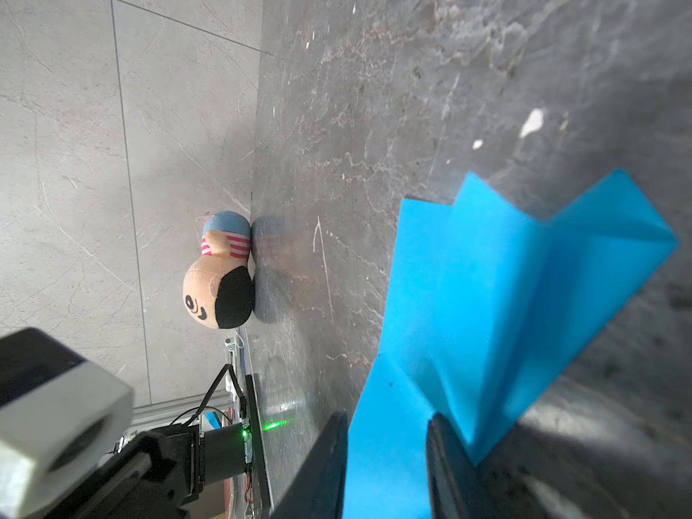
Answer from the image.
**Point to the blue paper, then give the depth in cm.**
x=485, y=292, 7.9 centimetres

